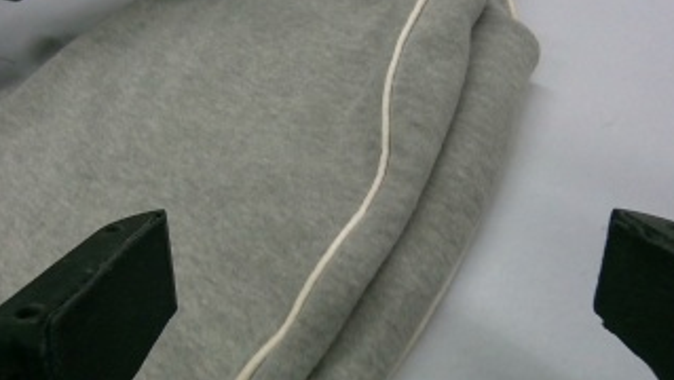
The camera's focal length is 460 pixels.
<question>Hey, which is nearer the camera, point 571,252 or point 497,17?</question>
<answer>point 571,252</answer>
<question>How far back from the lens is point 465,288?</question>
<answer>14.9 cm</answer>
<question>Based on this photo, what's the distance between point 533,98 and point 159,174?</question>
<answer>16.3 cm</answer>
